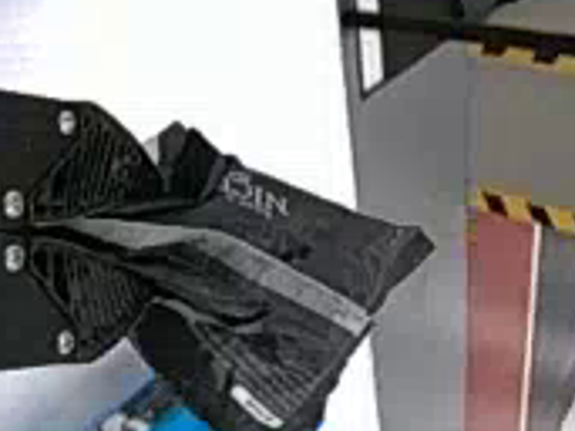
From the viewpoint of this photo, the spot at (455, 92) is 8 ft away.
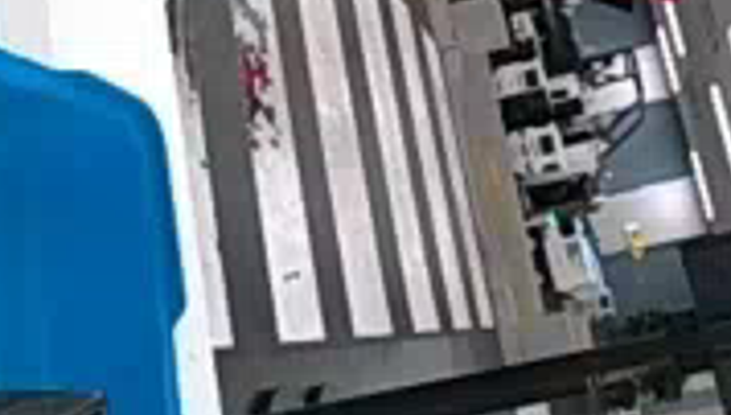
From the viewpoint of this photo, the spot at (474, 18) is 24 ft away.
